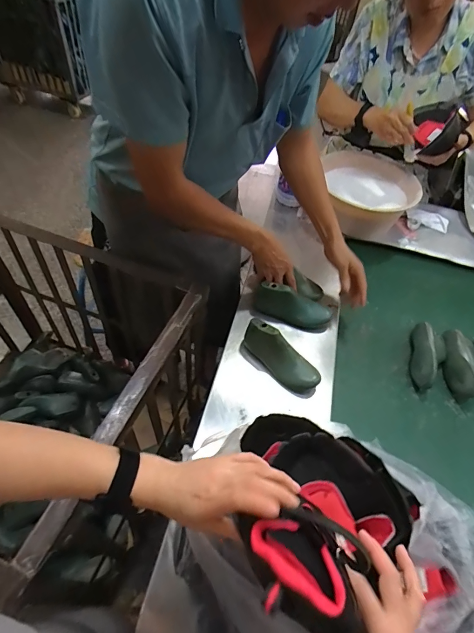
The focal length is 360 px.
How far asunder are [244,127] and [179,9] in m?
0.234

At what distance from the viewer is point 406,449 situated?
0.747 meters

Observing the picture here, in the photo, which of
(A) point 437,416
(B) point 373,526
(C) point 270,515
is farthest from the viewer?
(A) point 437,416

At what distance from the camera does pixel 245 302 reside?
0.919 metres

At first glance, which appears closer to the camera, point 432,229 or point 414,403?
point 414,403

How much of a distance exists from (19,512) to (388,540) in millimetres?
936

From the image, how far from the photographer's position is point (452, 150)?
100.1 cm

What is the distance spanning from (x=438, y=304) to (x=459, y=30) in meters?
0.741

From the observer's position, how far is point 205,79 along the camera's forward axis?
0.507 m

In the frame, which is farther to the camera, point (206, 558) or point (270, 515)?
point (206, 558)

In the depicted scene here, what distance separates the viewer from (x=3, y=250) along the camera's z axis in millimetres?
1968

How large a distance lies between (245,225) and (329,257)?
0.764 ft

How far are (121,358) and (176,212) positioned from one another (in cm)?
70.0

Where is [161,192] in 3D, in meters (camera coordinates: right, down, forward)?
(-0.146, -0.239, 0.704)

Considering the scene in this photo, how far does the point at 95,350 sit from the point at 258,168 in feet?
5.686

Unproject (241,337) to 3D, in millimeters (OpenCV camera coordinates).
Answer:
(11, 47, 810)

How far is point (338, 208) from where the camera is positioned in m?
0.970

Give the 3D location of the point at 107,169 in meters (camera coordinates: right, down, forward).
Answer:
(-0.262, -0.297, 0.736)

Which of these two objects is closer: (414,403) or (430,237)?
(414,403)

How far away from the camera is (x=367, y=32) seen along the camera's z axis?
1.013 metres

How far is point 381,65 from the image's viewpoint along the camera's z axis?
1045 mm

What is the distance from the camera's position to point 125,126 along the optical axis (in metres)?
0.618

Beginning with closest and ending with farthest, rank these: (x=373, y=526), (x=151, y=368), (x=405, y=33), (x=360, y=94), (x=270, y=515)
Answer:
1. (x=270, y=515)
2. (x=373, y=526)
3. (x=151, y=368)
4. (x=405, y=33)
5. (x=360, y=94)
